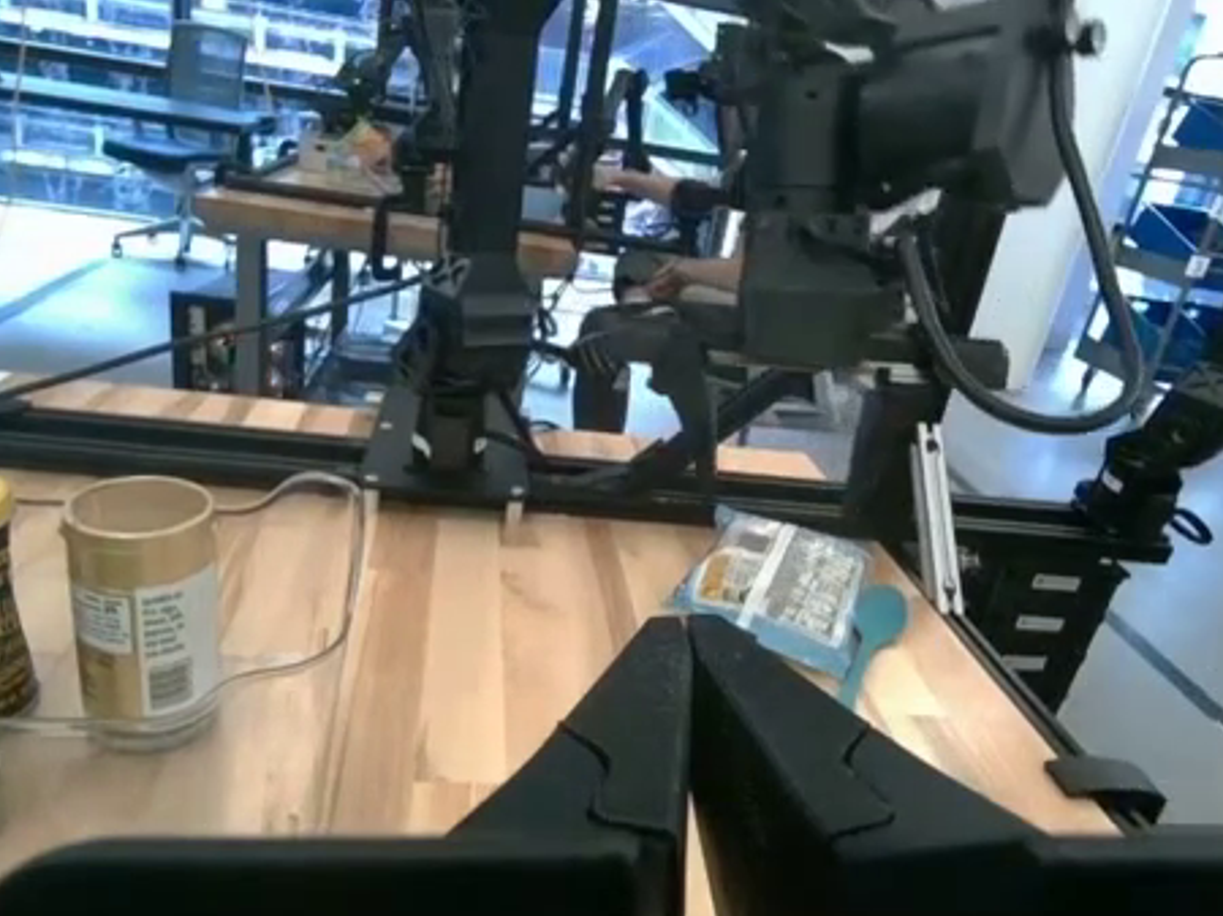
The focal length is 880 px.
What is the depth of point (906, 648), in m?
0.590
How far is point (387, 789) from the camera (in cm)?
40.6
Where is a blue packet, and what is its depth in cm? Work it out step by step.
Location: (775, 580)
Opposite edges: (713, 552), (852, 614)
Size in the image = √((852 − 713)² + (614 − 552)²) = 152 px
Physical size ≈ 9.8 cm
Depth = focal length × physical size ÷ size in the image = 880 × 9.8 ÷ 152 = 56.7 cm
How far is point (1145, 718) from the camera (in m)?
2.071
